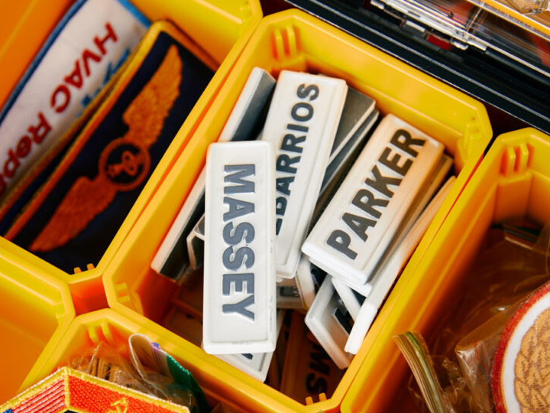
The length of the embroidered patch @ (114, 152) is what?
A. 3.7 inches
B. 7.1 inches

A. 3.7 inches

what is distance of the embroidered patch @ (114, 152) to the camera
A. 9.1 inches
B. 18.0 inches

B. 18.0 inches

